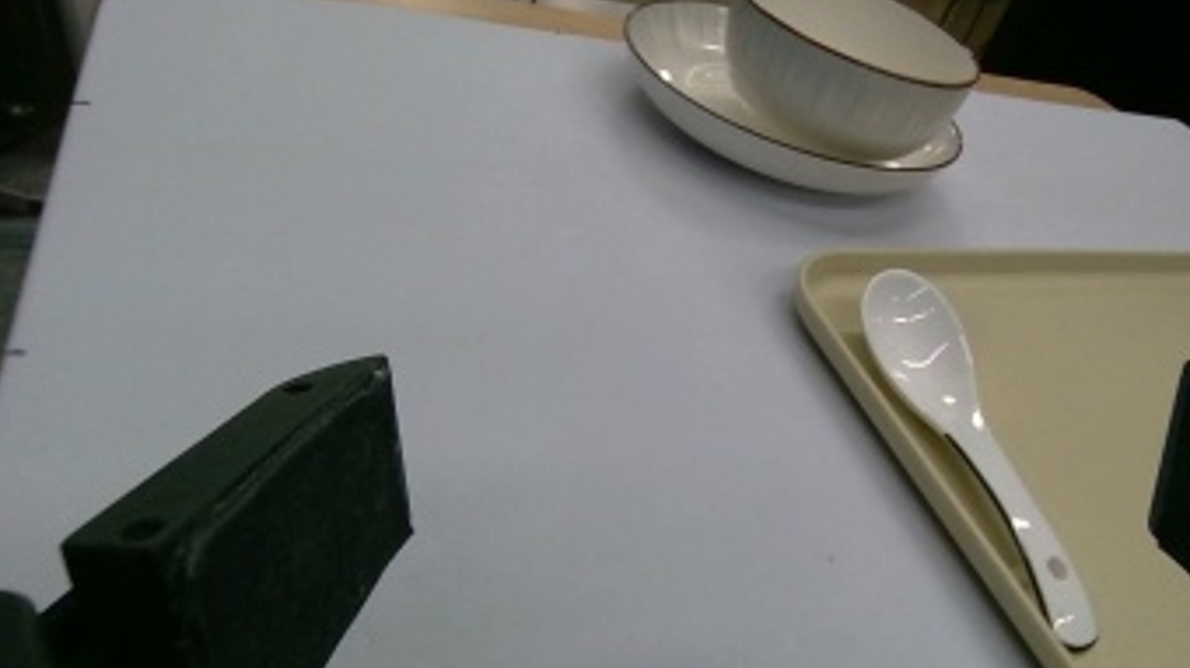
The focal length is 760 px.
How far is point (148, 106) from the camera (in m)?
0.27
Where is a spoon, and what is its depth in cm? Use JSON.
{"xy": [964, 424], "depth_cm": 24.1}
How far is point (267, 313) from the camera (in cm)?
21.0
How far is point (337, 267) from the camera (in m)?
0.23
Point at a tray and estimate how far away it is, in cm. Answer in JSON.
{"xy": [1184, 320], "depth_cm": 37.5}
